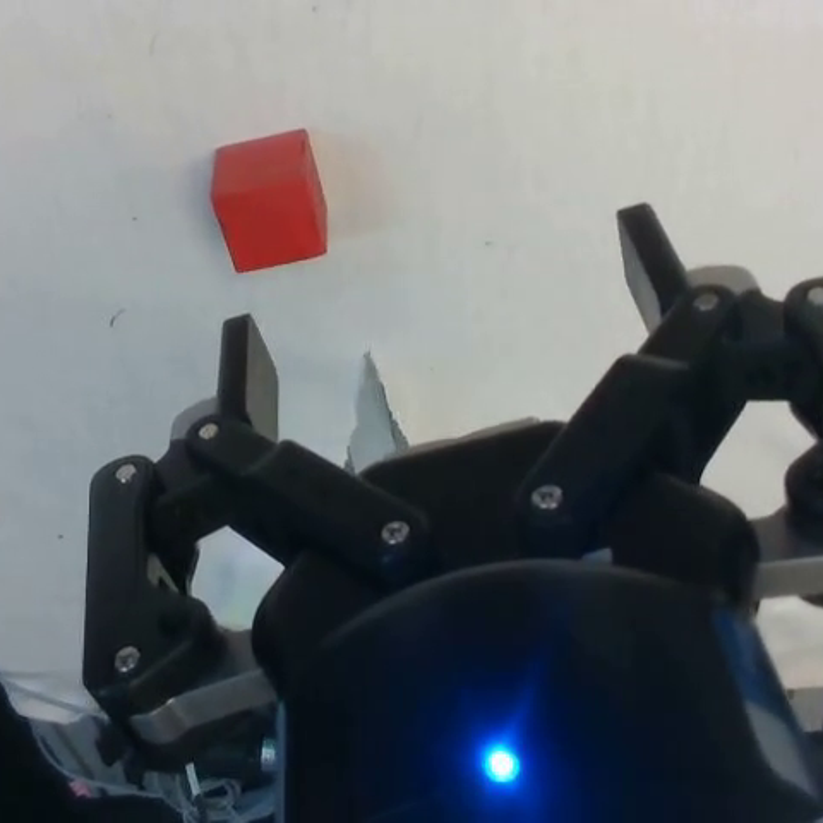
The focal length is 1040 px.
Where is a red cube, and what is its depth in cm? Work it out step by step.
Pixel: (266, 189)
Endpoints: (254, 139), (282, 263)
Apparent size = sqrt((282 - 254)^2 + (263 - 139)^2) = 127 px
Actual size: about 6.6 cm
Depth = focal length * actual size / apparent size = 1040 * 6.6 / 127 = 54.0 cm
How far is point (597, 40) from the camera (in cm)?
51.2
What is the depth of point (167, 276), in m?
0.611
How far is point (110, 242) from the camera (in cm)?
59.5
